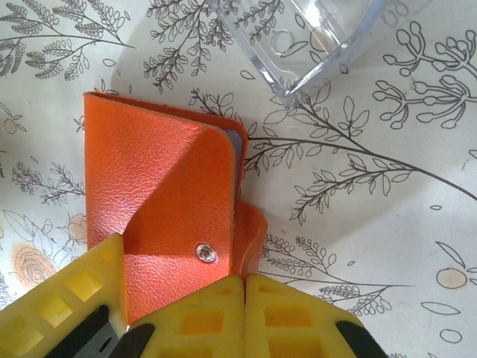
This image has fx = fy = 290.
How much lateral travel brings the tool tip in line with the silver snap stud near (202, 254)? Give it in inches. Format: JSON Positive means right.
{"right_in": -0.6}

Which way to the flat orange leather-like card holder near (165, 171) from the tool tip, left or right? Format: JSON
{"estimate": "left"}

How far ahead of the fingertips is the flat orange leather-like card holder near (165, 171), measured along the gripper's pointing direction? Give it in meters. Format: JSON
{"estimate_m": 0.027}

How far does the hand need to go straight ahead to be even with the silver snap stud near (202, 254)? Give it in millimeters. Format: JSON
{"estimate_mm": 17}

